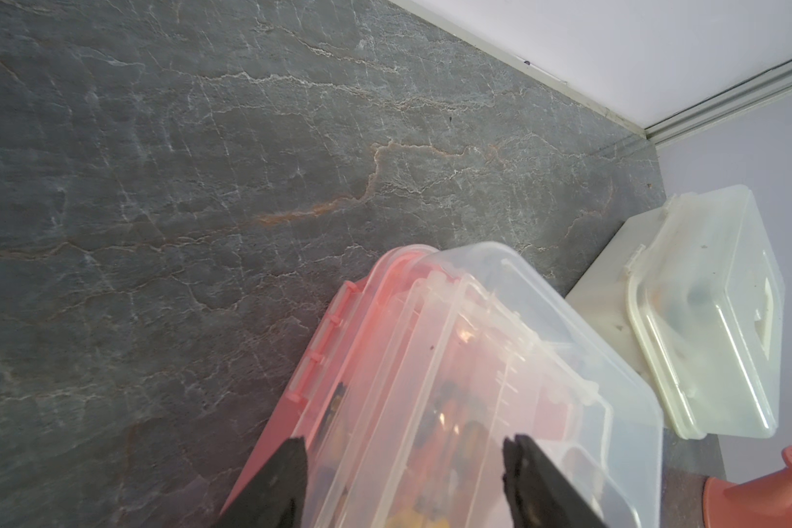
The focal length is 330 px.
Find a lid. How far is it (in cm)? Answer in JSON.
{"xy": [705, 292], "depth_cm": 25.6}
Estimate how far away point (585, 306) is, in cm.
32.5
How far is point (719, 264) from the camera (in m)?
0.27
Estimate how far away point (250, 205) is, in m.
0.19
